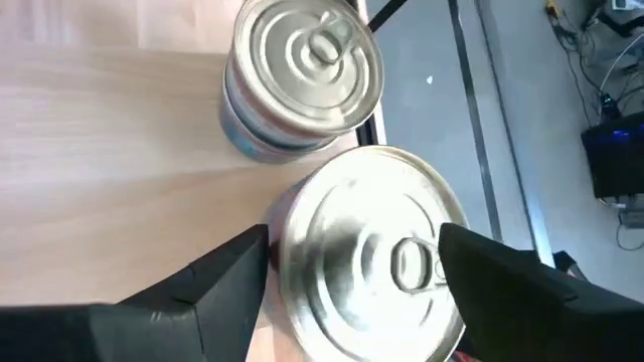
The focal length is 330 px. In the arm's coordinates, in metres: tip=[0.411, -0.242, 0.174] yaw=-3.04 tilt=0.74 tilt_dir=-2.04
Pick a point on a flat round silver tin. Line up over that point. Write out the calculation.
Flat round silver tin: pixel (367, 252)
Spot straight below the gripper: (335, 240)
Error right in the image ≈ 0.013 m
Error up in the image ≈ -0.004 m
Image right, in the arm's axes = (cos(yaw), sin(yaw)) = (cos(-3.04), sin(-3.04)) = (-0.995, -0.101)
Image up, in the arm's axes = (-sin(yaw), cos(yaw)) = (0.101, -0.995)
Move = error right × image right + error up × image up = 0.013 × (-0.995, -0.101) + (-0.004) × (0.101, -0.995) = (-0.013, 0.003) m
Target = tip + move = (0.411, -0.242) + (-0.013, 0.003) = (0.398, -0.239) m
Distance to move = √((-0.013)² + 0.003²) = 0.013 m
Lined up already (within 0.02 m)? 0.013 < 0.02, so yes
